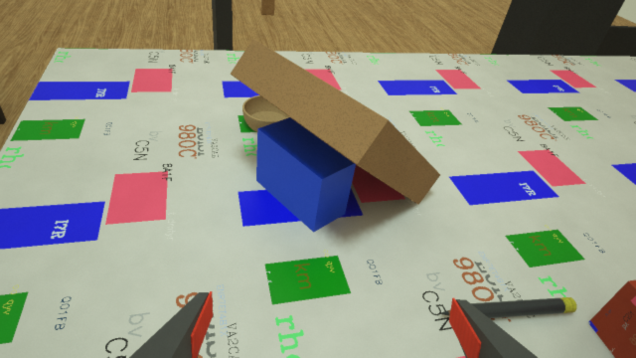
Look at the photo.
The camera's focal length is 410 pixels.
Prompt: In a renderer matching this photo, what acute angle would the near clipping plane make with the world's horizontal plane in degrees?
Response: 51

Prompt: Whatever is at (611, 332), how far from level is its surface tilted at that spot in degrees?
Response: 90

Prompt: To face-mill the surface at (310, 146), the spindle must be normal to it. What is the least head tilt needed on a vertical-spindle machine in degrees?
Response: 0

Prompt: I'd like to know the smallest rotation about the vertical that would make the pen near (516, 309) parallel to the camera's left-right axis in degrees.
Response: 8

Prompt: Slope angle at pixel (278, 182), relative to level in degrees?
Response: 90

